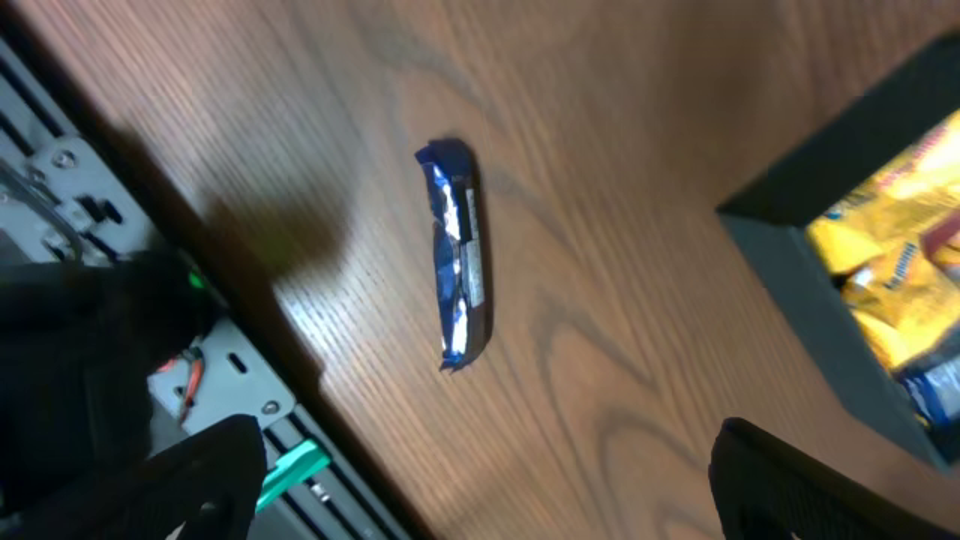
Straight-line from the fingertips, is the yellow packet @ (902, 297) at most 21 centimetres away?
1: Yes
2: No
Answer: 2: No
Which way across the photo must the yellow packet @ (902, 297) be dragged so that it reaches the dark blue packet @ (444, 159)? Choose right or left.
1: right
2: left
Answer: 2: left
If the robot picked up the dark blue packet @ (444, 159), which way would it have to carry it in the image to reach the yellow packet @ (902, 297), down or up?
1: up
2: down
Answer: 2: down
